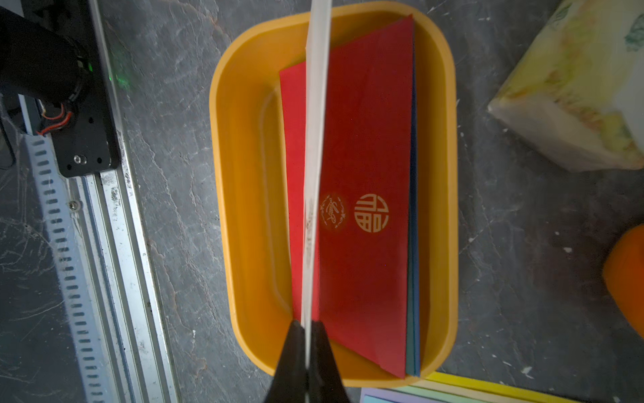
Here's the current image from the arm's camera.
Quick one: depth of the point at (567, 217)? No need to be exact. -> Roughly 195 millimetres.
Need depth of the point at (197, 226) from the camera. No need to be exact. -> Roughly 246 millimetres.
What's the 3D distance the point at (197, 226) to the point at (567, 217)? No need to be exact. -> Roughly 349 millimetres.
Which is farther out, the point at (136, 325) or the point at (353, 321)? -> The point at (136, 325).
What's the z-distance of the point at (119, 288) from the camera? No need to be exact. -> Roughly 267 millimetres.
Work out how far the point at (58, 201) is from the camera's viewpoint. No need to be exact. -> Roughly 265 millimetres.
So how far is the point at (58, 201) from the point at (526, 106)? No need to be exact. -> Roughly 470 millimetres.
